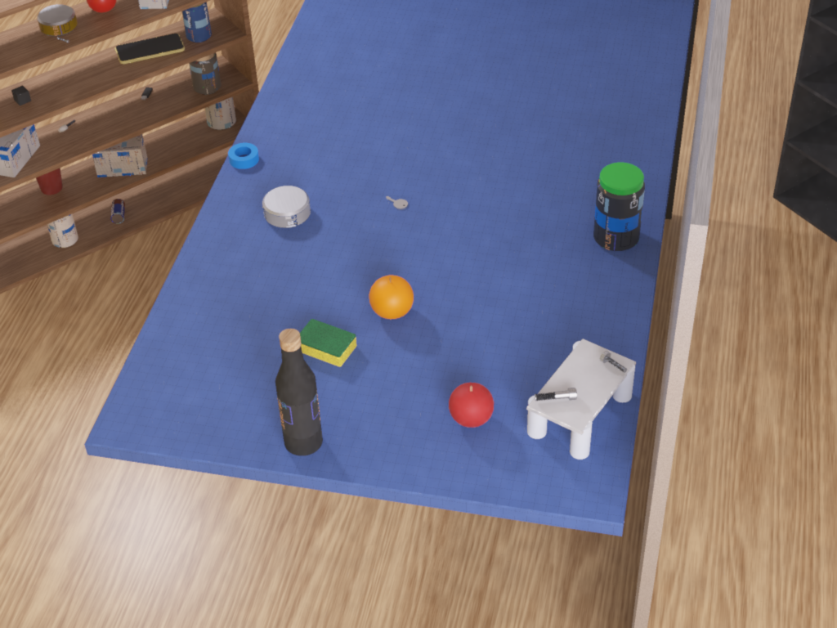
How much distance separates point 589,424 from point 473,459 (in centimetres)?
18.6

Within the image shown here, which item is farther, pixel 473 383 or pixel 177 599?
pixel 177 599

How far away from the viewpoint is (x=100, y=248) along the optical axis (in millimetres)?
3521

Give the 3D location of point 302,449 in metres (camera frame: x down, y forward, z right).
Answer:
(0.206, 2.143, -0.177)

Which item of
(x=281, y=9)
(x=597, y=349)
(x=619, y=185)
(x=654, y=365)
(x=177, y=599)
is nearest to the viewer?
(x=597, y=349)

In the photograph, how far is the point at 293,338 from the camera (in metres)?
2.010

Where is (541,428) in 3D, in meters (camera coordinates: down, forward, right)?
(0.174, 2.150, 0.188)

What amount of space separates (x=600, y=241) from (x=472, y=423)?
0.489m

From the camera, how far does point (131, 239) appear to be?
3545mm

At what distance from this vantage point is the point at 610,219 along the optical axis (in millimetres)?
2414

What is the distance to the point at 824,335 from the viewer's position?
127.36 inches

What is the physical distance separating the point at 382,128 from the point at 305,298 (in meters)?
0.489

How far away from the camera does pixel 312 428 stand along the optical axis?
2.121 metres

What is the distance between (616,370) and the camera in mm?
2170

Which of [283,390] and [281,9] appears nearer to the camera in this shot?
[283,390]

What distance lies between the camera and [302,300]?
240.2 centimetres

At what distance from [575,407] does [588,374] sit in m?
0.073
